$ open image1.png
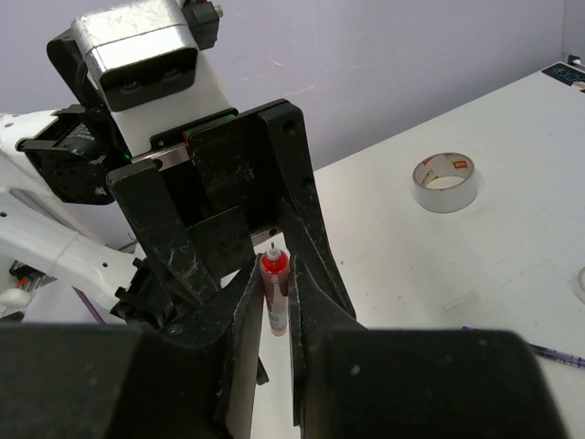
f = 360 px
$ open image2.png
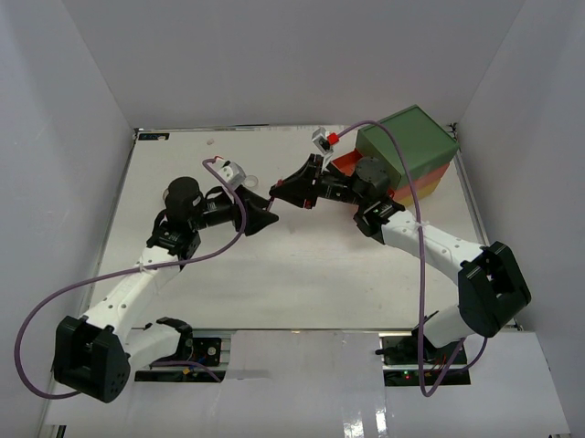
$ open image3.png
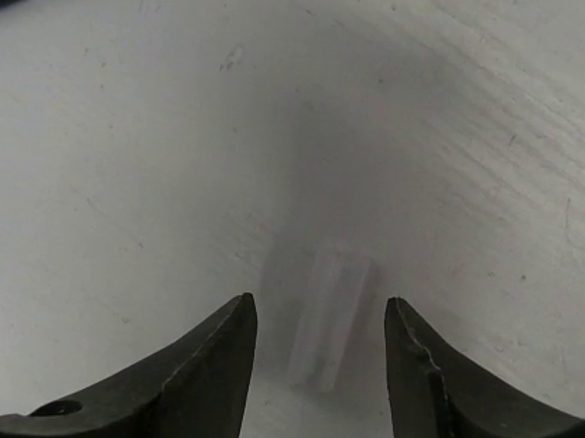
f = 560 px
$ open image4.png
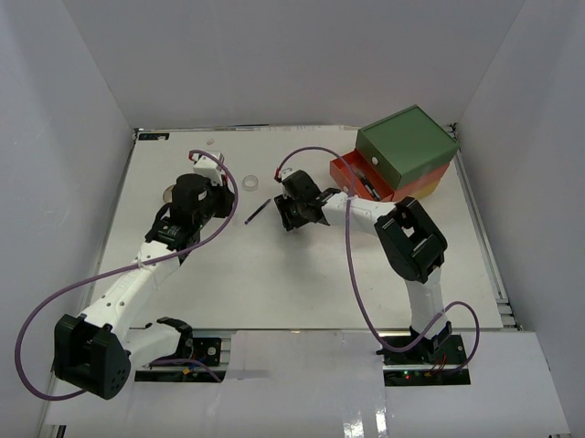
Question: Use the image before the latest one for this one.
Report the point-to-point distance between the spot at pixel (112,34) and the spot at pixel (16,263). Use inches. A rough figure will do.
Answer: 3

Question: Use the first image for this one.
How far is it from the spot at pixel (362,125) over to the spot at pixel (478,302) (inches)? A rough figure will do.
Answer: 17

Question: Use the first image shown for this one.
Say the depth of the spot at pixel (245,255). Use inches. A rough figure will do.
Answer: 9

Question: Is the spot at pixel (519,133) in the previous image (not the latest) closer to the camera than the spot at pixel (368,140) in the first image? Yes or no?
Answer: Yes

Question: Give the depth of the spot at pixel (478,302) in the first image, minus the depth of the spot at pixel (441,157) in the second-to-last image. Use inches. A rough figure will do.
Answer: 10

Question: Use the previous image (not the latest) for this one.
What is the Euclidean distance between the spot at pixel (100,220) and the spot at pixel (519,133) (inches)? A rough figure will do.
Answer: 5

